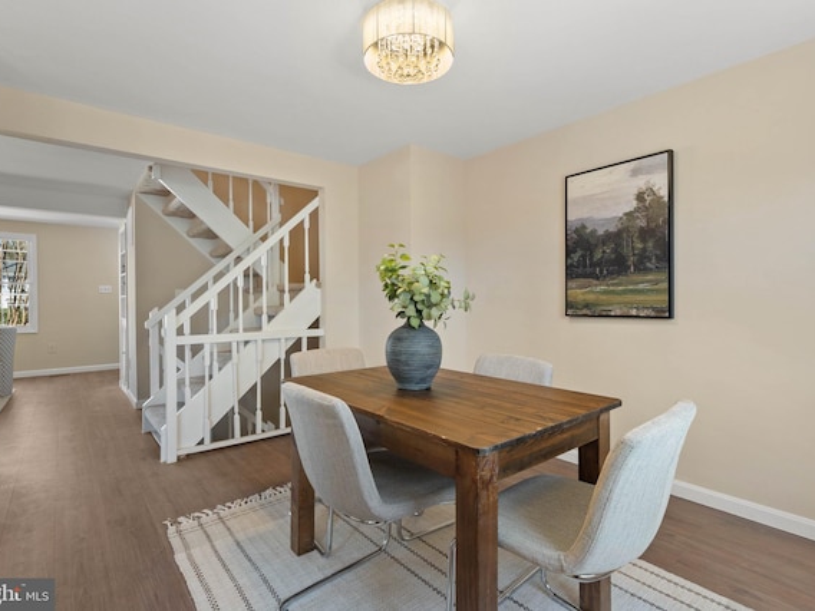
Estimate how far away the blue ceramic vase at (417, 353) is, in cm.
169.7
